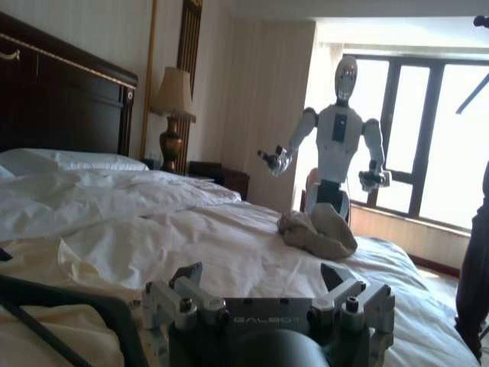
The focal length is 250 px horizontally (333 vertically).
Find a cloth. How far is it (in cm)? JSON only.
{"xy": [326, 245], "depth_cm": 96.5}
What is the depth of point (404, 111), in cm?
393.9
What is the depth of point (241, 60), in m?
3.651
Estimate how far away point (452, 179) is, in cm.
369.6
